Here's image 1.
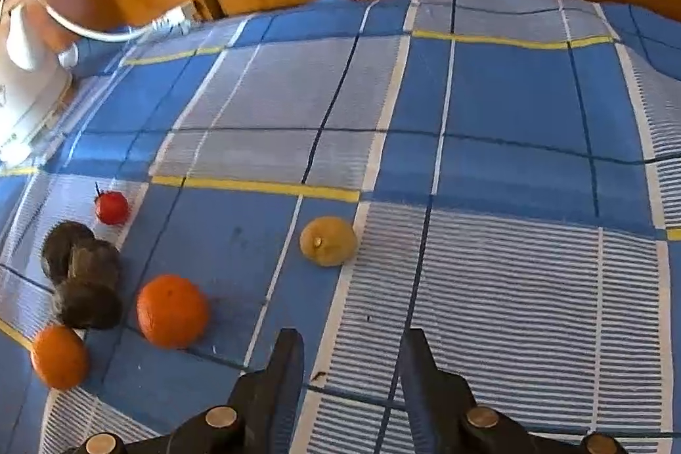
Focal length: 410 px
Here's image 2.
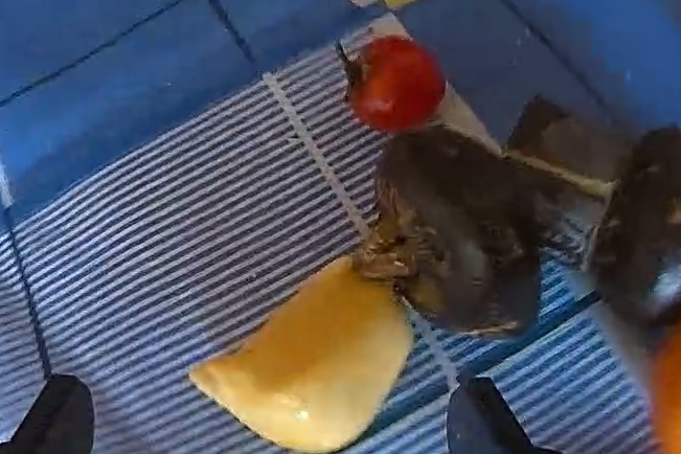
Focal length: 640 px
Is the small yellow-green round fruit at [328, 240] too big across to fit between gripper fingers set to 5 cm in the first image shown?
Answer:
no
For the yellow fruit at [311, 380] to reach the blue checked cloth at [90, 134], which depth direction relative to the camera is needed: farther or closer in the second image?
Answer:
farther
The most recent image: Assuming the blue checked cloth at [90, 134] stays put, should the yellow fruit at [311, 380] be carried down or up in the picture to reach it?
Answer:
up
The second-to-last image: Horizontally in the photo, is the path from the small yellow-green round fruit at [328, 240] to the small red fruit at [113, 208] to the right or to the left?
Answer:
left
